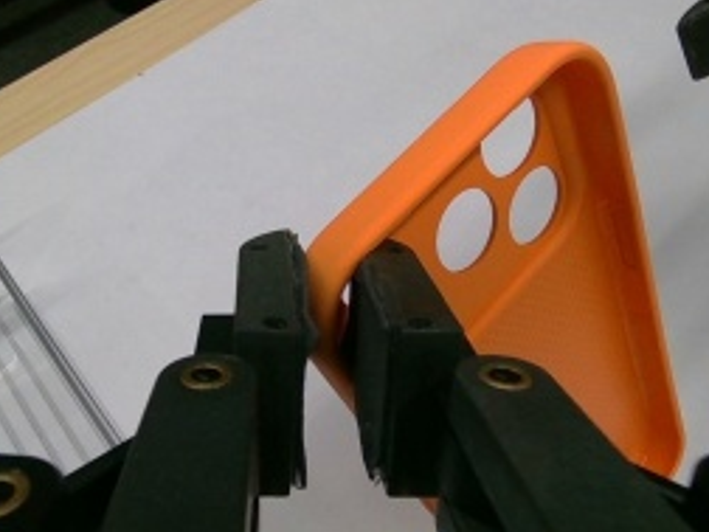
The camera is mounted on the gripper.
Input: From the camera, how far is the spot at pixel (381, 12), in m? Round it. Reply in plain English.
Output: Relative to the camera, the spot at pixel (381, 12) sits at a depth of 0.42 meters.
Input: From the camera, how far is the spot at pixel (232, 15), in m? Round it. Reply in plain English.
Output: Relative to the camera, the spot at pixel (232, 15) sits at a depth of 0.46 meters.
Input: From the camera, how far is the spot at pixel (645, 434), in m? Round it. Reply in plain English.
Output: Relative to the camera, the spot at pixel (645, 434) sits at a depth of 0.20 meters.
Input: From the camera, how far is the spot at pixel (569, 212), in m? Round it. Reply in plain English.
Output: Relative to the camera, the spot at pixel (569, 212) sits at a depth of 0.18 meters.
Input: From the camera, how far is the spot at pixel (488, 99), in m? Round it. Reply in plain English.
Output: Relative to the camera, the spot at pixel (488, 99) sits at a depth of 0.13 meters.
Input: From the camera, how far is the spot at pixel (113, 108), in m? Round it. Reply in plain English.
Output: Relative to the camera, the spot at pixel (113, 108) sits at a depth of 0.37 meters.
